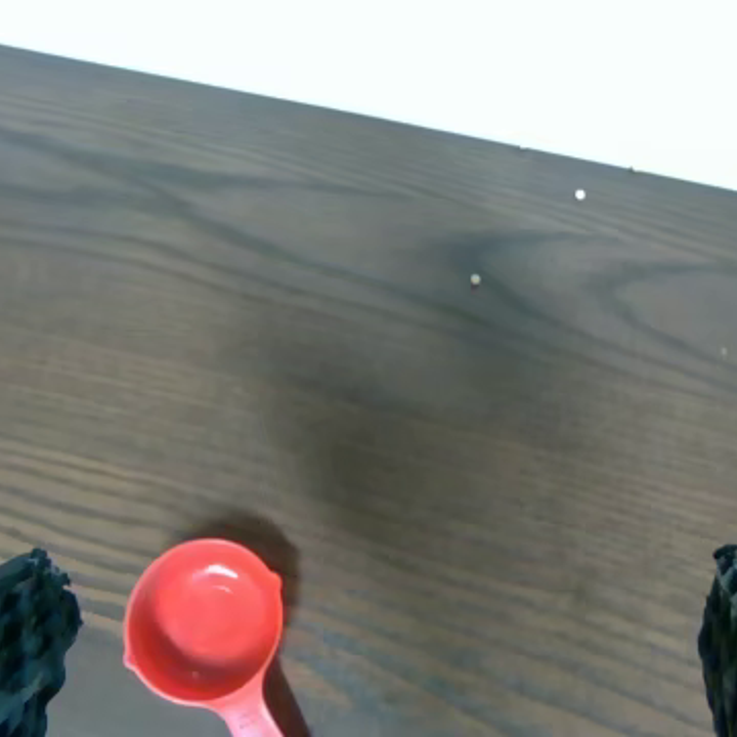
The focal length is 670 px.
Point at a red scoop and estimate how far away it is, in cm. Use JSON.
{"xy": [205, 613], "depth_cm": 29.2}
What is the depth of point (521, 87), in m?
0.410
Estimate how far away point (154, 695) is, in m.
0.288
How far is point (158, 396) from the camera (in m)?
0.352
